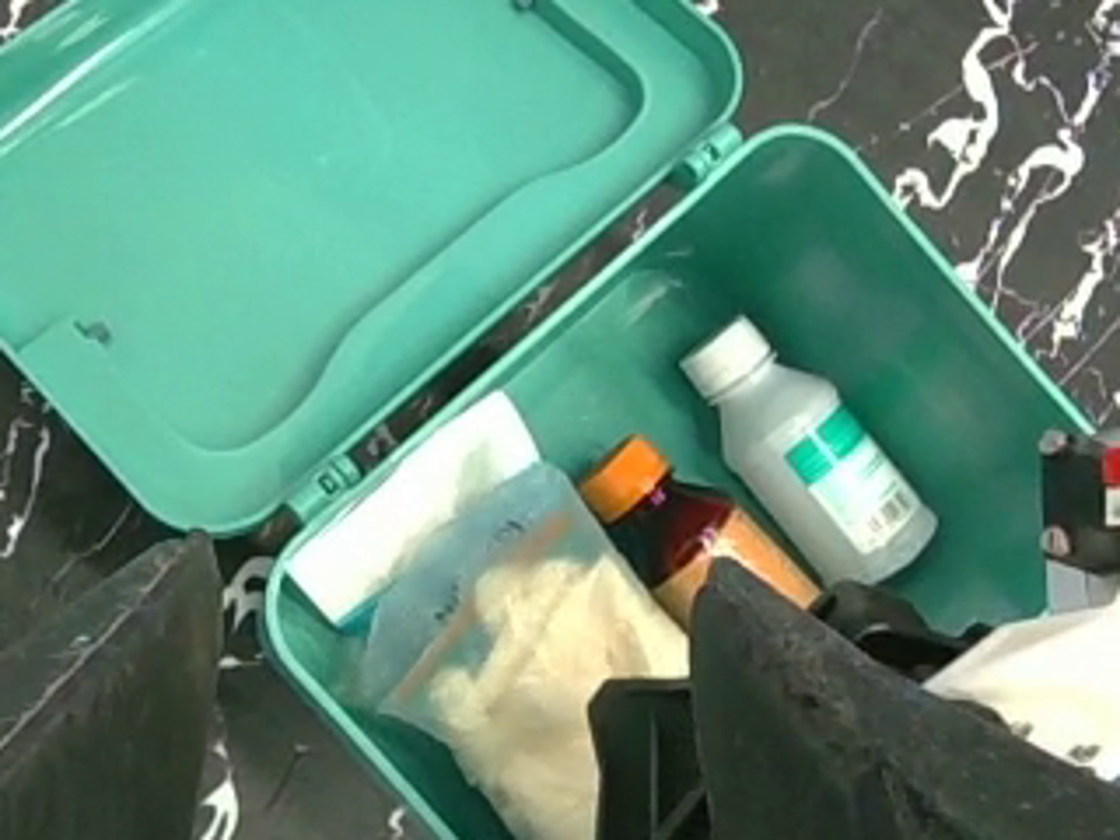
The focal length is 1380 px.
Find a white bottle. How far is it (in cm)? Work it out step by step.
Location: (796, 442)
Opposite edges: (710, 336), (895, 569)
Span in the image = sqrt((895 - 710)**2 + (569 - 336)**2) = 298 px
Physical span ~ 10.0 cm
Depth = focal length * physical span / span in the image = 1380 * 10.0 / 298 = 46.3 cm
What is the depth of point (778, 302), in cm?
47.1
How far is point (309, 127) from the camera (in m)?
0.412
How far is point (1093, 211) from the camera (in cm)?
55.6
